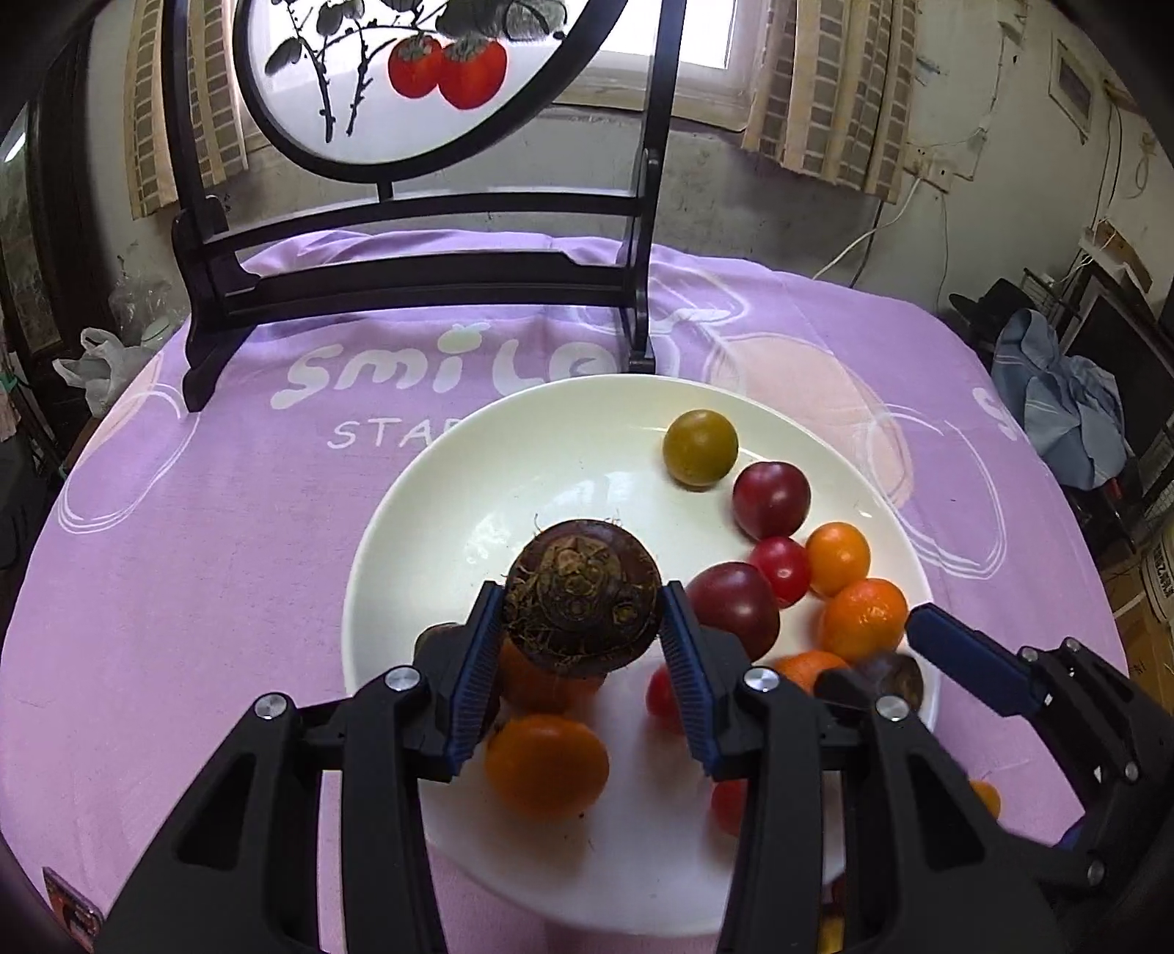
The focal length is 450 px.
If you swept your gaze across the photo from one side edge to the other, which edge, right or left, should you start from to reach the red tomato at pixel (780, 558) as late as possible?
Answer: left
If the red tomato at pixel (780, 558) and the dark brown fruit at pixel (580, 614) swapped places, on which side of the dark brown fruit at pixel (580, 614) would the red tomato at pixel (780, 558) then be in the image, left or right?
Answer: left
